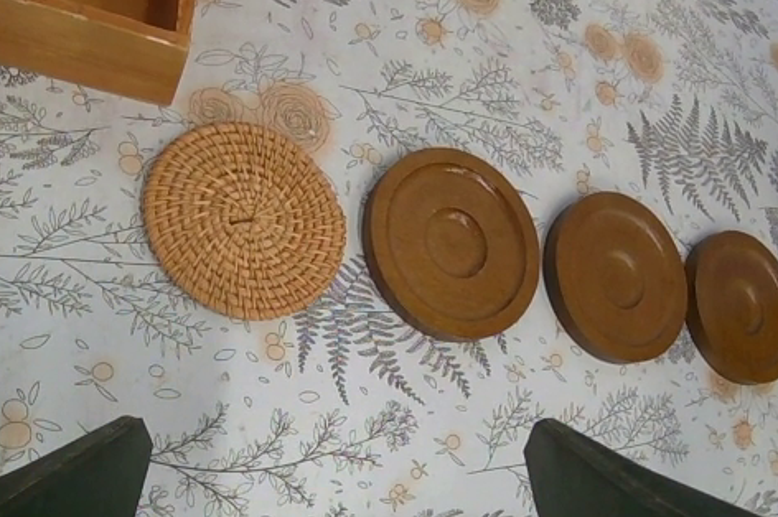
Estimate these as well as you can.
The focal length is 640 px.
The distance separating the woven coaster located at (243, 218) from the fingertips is 0.184 m.
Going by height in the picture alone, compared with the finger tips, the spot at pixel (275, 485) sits lower.
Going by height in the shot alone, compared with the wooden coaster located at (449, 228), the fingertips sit lower.
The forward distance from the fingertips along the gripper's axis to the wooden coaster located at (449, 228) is 0.199 m.
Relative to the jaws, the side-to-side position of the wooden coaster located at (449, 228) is 0.058 m to the right.
